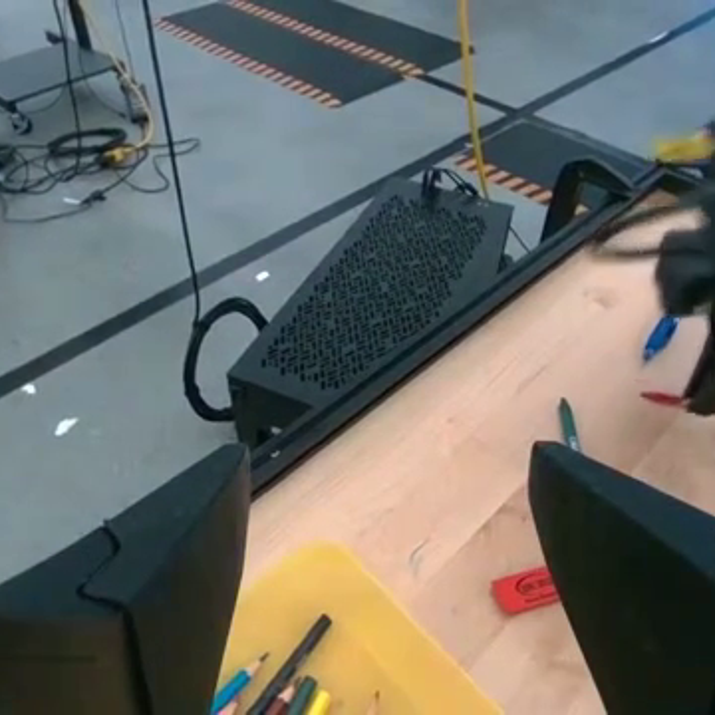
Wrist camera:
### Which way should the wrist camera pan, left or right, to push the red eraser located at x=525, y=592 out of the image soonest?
Left.

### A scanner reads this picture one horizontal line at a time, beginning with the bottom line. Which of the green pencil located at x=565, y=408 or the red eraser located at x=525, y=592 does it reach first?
The red eraser.

